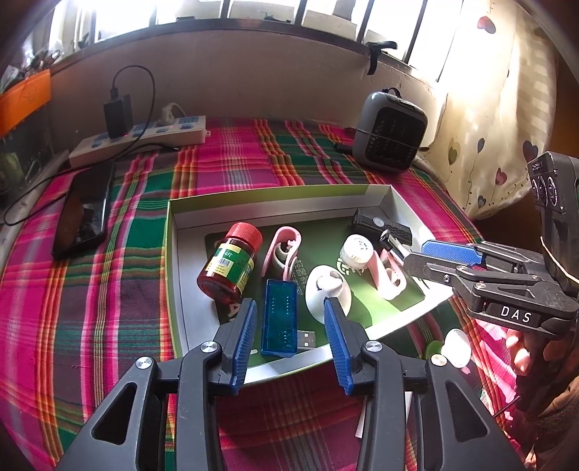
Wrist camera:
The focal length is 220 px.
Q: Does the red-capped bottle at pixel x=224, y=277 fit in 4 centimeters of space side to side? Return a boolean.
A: True
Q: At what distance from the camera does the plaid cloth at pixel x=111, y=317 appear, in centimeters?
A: The camera is 12.4 centimeters from the plaid cloth at pixel x=111, y=317.
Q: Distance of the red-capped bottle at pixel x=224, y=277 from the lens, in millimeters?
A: It's 131 millimeters away.
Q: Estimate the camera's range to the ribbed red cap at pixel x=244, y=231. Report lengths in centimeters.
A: 16.1 centimeters from the camera.
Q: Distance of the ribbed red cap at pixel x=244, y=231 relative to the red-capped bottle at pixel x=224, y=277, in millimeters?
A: Somewhere around 42 millimeters.
